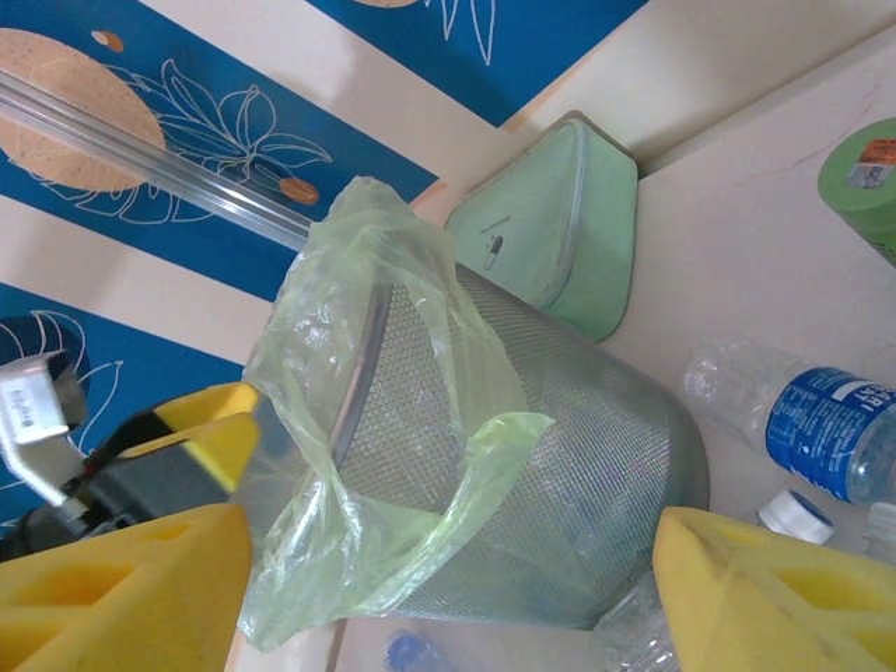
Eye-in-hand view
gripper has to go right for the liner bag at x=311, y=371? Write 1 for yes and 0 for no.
0

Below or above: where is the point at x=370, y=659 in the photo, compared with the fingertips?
below

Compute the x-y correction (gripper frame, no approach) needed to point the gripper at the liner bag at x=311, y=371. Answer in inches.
left by 2.4, then down by 1.9

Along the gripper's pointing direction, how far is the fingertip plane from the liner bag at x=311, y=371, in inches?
5.3

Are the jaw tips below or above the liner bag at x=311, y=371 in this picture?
below

